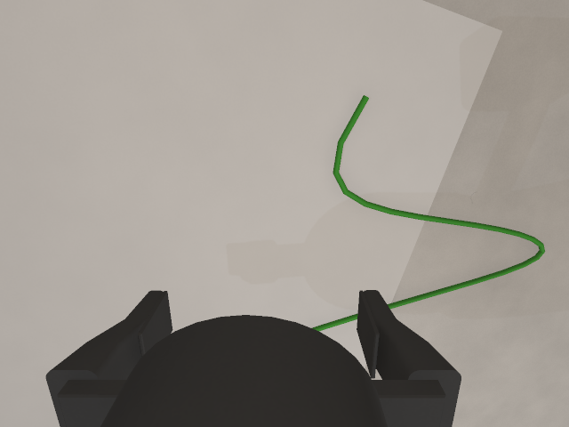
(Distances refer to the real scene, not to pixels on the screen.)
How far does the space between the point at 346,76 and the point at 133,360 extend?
15.0cm

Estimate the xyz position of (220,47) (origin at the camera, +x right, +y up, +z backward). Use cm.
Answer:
(-2.9, 7.4, -15.5)

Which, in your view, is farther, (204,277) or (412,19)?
(204,277)

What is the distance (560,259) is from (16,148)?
32.3 centimetres

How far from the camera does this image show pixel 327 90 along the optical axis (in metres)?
0.170

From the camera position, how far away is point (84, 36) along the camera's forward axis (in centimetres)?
14.5

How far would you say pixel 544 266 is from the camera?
0.773 feet

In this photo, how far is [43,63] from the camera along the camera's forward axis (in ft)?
0.479

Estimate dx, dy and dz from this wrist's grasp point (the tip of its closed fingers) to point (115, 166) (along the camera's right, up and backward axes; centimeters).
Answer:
(-7.2, 6.2, -2.4)

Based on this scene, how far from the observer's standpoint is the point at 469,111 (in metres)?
0.187

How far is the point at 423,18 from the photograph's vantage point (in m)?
0.166

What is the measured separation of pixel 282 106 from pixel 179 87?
0.048m

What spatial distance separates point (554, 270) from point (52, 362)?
12.66 inches

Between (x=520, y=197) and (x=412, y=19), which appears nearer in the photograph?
(x=412, y=19)

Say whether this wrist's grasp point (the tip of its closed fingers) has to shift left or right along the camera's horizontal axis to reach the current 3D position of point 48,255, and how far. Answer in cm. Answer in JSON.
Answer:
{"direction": "left", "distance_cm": 11.0}

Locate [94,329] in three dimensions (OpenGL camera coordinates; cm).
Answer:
(-10.6, -6.5, -19.4)

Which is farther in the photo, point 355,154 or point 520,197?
point 520,197

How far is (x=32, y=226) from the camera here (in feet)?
0.553

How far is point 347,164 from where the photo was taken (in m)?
0.185

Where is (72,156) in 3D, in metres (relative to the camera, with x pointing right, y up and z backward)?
(-0.098, 0.026, -0.161)

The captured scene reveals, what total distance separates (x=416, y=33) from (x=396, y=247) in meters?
0.115

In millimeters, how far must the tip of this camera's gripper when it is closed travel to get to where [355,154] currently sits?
94

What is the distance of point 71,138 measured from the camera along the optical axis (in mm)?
158

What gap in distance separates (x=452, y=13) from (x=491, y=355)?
232 mm
